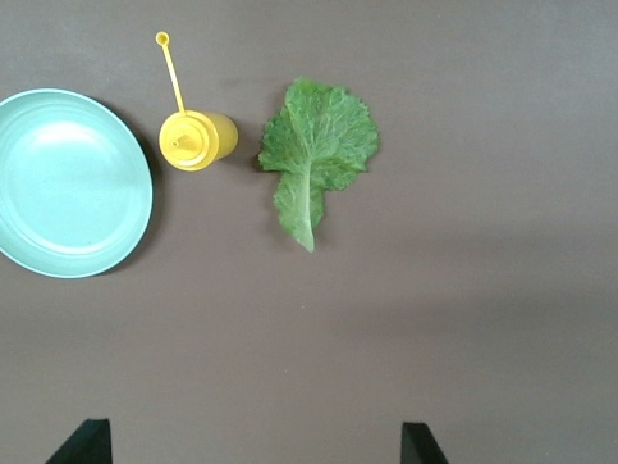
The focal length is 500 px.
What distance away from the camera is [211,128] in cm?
39.7

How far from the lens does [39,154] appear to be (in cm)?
52.6

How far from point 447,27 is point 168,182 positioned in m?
0.333

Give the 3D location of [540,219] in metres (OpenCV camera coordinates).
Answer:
(0.256, -0.013, 0.555)

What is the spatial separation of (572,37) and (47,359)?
0.684 meters

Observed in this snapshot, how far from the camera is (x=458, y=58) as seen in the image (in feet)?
1.707

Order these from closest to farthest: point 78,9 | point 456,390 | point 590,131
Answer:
point 78,9
point 590,131
point 456,390

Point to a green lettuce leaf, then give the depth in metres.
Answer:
[316,150], 0.516 metres

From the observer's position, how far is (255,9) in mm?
507

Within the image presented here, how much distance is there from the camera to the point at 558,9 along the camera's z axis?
512mm

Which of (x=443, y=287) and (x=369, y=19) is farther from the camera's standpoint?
(x=443, y=287)

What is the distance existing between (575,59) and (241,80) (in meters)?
0.345

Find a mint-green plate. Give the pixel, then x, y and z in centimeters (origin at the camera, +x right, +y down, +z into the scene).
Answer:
[58, 182], at (-27.4, -5.4, 53.3)

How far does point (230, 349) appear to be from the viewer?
581 mm

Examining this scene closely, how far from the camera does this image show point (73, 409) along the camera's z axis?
59.4cm

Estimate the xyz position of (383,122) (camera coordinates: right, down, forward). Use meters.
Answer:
(0.078, -0.115, 0.532)

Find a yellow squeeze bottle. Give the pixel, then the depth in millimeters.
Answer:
[197,139], 385 millimeters

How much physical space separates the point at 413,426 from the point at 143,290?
47.7 cm

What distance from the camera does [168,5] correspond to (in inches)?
19.87
